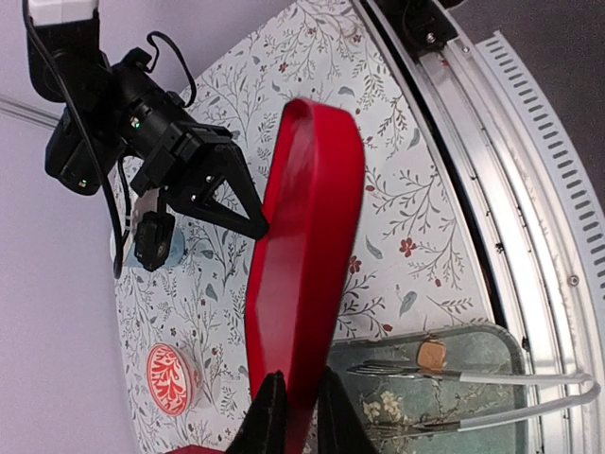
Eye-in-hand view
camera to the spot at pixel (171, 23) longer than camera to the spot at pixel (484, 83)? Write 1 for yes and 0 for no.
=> 1
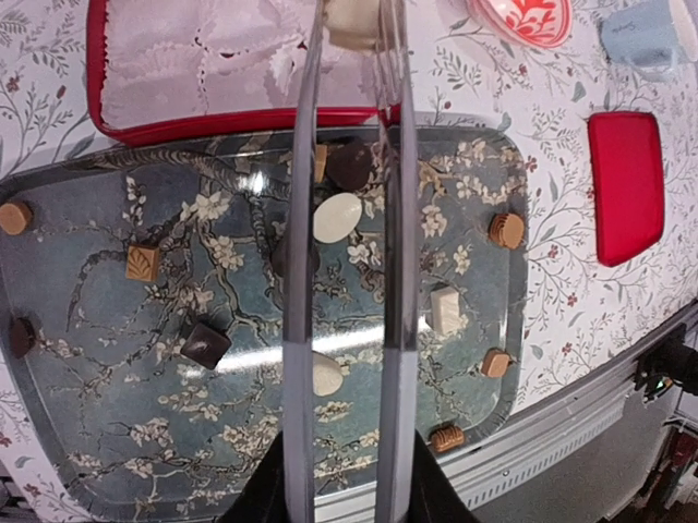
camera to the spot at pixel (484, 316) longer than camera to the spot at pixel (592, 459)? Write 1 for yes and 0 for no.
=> 0
